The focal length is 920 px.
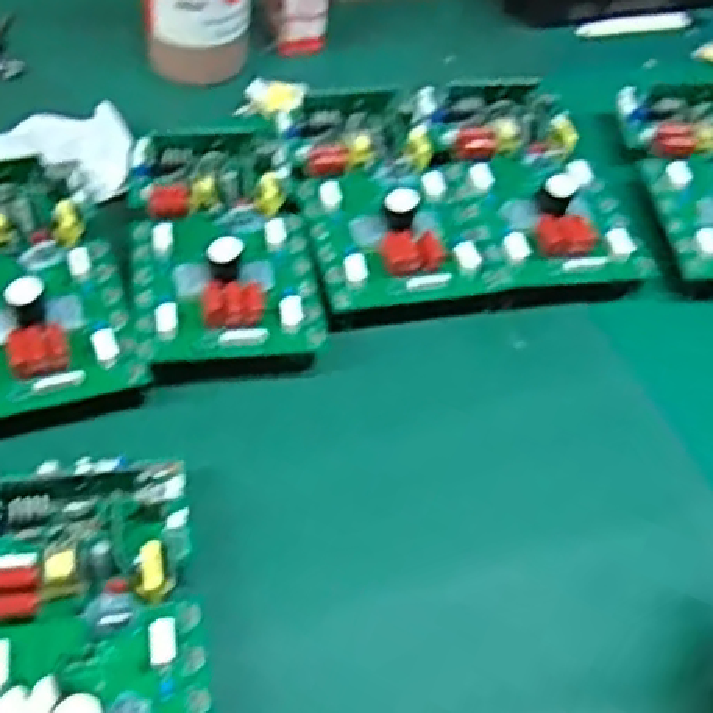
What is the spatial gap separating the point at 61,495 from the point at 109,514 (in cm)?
3.2

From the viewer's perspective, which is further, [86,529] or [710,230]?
[710,230]

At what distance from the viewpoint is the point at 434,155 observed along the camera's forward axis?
28.89 inches

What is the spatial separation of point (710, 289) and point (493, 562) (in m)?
0.294

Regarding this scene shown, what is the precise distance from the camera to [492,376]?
61.6cm

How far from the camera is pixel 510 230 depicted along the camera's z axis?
2.251ft

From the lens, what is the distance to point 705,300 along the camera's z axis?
70.2 centimetres

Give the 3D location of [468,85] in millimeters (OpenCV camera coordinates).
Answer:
(92, -224, 774)

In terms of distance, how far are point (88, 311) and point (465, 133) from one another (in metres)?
0.336

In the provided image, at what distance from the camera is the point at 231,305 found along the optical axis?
23.34 inches

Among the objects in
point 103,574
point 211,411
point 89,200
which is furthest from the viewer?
point 89,200

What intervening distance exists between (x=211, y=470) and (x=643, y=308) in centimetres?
34.7

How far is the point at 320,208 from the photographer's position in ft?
2.253

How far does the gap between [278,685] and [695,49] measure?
759 mm

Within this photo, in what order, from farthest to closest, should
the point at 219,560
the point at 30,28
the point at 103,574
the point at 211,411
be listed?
the point at 30,28 > the point at 211,411 > the point at 219,560 > the point at 103,574

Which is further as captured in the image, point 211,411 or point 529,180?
point 529,180

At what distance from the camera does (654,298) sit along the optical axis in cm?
70.5

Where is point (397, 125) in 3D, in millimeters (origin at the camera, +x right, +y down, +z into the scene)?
(32, -185, 745)

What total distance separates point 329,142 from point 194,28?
0.541ft

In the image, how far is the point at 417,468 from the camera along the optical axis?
0.582 meters

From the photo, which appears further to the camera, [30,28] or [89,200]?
[30,28]

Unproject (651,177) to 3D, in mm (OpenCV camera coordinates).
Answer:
(234, -143, 754)

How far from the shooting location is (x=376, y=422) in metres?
0.596
